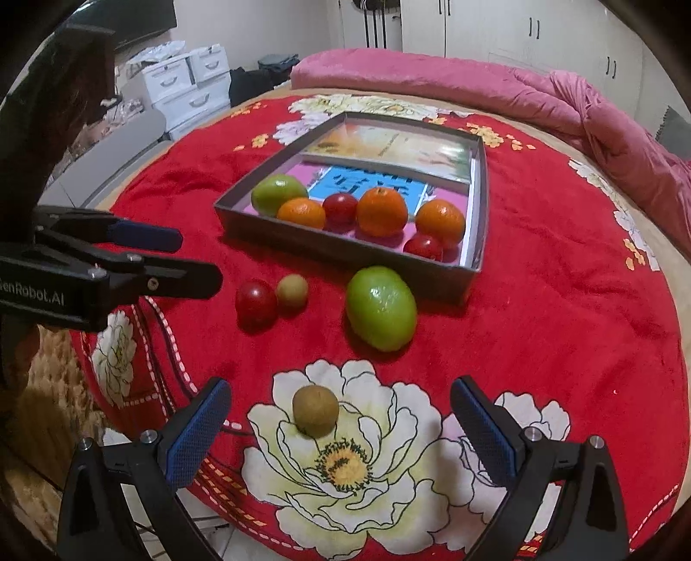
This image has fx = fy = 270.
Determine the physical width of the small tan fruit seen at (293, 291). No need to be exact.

23 millimeters

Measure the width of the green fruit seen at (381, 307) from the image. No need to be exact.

44 millimeters

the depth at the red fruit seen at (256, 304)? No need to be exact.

173 millimeters

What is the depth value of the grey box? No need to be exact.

186 millimeters

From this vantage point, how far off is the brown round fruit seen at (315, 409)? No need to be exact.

131 millimeters

